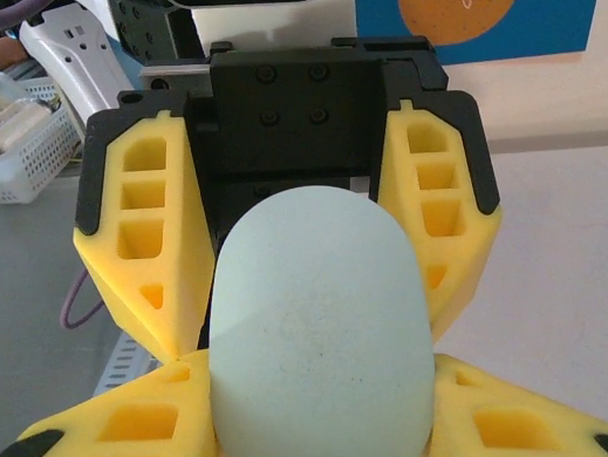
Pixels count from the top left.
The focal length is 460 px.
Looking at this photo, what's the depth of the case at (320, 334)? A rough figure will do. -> ~3 inches
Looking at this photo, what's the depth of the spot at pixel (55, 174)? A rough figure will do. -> ~33 inches
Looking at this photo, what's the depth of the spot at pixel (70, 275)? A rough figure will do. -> ~25 inches
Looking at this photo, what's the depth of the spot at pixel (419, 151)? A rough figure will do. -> ~5 inches
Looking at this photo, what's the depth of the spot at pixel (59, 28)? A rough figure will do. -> ~16 inches
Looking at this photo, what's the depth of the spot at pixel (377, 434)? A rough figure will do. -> ~3 inches
